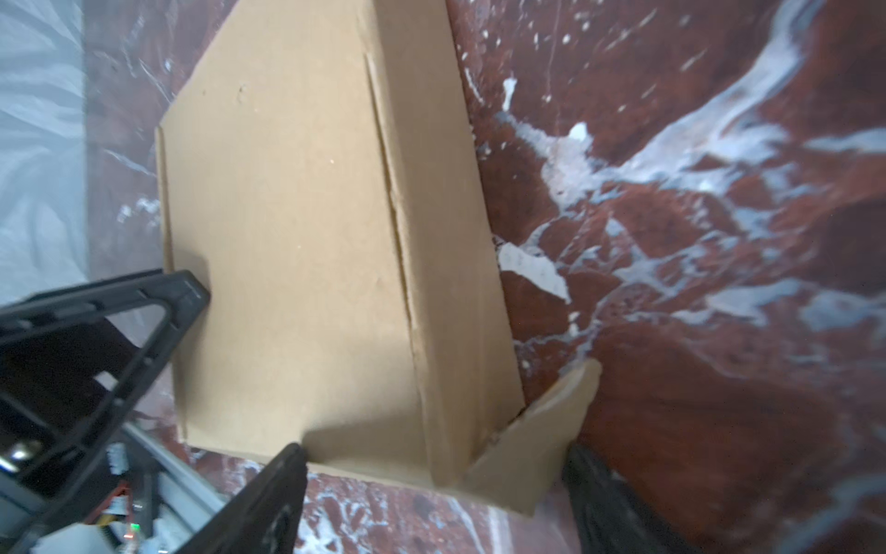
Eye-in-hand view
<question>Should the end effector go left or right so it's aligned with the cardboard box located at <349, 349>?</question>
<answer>left</answer>
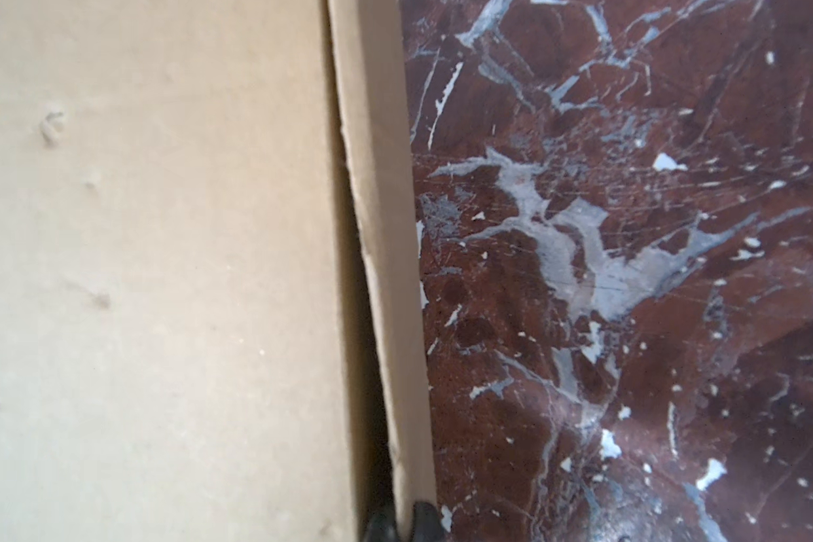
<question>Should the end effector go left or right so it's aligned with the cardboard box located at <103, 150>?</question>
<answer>left</answer>
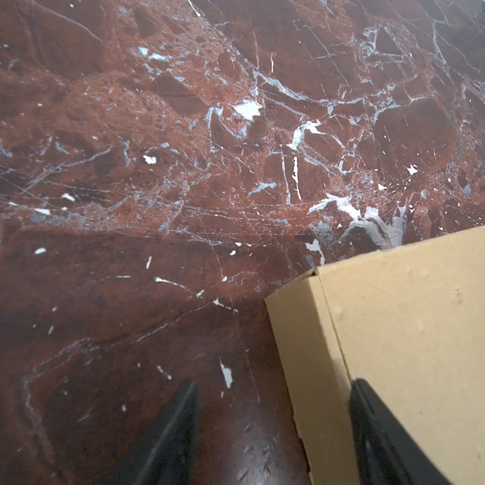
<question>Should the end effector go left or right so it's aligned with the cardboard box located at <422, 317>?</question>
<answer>right</answer>
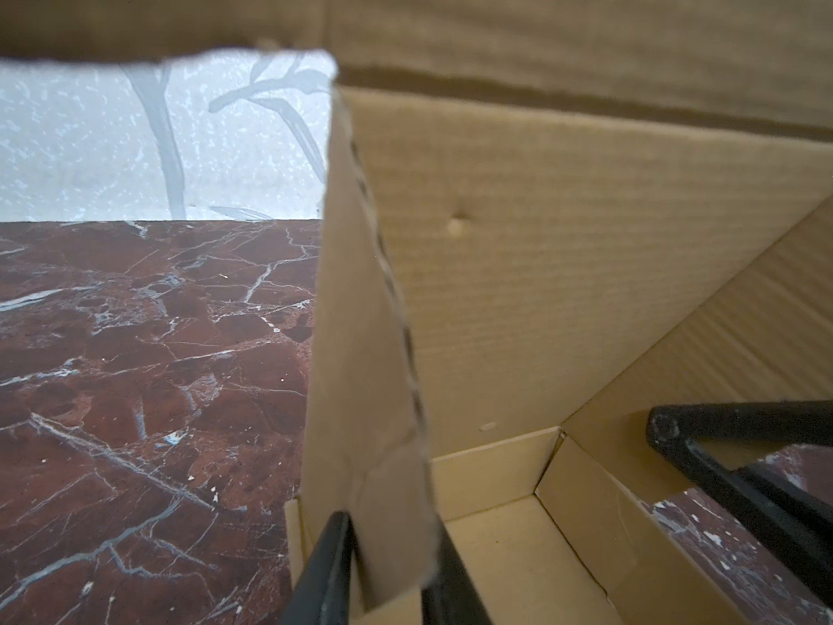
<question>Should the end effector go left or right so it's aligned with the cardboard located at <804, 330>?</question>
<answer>right</answer>
